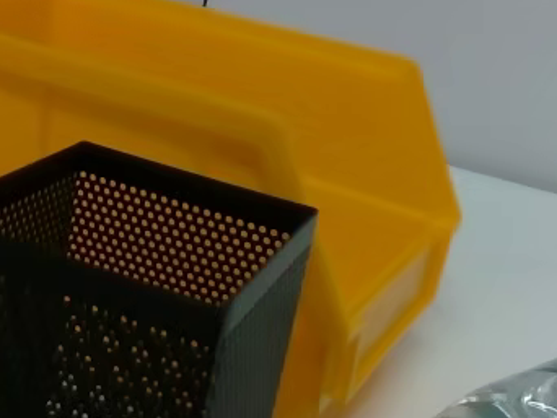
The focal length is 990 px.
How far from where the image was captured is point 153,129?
315 mm

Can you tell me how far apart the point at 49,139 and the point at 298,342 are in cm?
11.1

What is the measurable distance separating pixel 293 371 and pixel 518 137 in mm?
450

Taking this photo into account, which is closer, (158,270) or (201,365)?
(201,365)

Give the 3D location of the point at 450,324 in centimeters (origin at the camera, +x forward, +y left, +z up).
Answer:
(47.2, -8.0, -5.4)

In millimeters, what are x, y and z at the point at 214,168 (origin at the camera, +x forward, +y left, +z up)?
(311, 20, 13)

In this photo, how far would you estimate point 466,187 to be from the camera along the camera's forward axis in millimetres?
681

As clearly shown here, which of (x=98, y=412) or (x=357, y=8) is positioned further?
(x=357, y=8)

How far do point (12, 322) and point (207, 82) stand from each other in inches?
9.79

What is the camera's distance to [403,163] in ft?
1.38

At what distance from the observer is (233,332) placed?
0.674 ft

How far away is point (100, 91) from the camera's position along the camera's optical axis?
31.6 cm

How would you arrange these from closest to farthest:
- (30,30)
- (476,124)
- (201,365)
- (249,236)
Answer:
(201,365) → (249,236) → (30,30) → (476,124)

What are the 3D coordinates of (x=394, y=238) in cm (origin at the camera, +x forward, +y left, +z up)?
(41.8, -4.8, -1.2)

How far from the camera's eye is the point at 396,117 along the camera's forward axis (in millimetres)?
414

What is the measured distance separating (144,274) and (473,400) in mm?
104

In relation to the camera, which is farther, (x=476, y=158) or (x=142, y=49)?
(x=476, y=158)

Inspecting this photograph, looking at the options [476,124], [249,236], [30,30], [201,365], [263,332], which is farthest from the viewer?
[476,124]

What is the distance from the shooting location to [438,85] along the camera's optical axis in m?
0.73

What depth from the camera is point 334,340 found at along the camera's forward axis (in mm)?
304

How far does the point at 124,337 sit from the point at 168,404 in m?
0.02

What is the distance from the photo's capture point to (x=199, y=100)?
300mm

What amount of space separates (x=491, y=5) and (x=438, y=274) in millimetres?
339
